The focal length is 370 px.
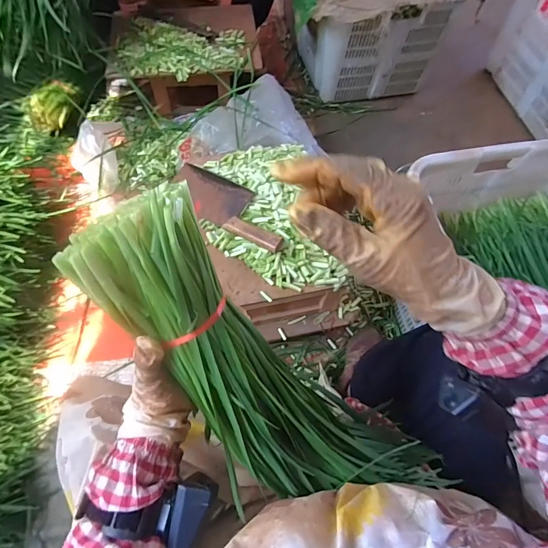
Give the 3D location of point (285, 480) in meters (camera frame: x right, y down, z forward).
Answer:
(0.010, 0.182, 0.325)

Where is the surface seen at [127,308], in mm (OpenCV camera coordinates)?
(-103, 24, 260)

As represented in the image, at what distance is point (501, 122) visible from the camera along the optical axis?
1.257m

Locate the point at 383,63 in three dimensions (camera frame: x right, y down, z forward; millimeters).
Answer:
(349, -673, 1174)

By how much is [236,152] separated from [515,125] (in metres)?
1.033

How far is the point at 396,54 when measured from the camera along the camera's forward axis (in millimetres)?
1156

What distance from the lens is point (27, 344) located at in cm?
83.2

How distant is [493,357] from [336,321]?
1.714 feet

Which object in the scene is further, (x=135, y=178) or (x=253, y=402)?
(x=135, y=178)

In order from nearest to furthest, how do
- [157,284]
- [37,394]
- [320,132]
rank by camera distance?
[157,284]
[37,394]
[320,132]

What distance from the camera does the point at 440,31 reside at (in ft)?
3.674

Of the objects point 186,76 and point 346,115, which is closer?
point 186,76

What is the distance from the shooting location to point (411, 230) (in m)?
0.216

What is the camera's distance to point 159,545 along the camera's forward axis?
307mm

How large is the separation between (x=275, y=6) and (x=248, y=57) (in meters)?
0.703

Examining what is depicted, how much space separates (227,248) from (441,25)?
988mm

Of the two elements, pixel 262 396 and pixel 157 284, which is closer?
pixel 157 284

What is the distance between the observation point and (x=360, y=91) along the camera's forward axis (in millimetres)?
1269

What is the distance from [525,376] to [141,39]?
45.34 inches

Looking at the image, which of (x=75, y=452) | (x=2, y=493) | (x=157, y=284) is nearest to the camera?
(x=157, y=284)

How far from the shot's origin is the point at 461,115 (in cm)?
129.6

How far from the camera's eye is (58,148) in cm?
114.5

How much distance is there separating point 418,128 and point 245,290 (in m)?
1.034
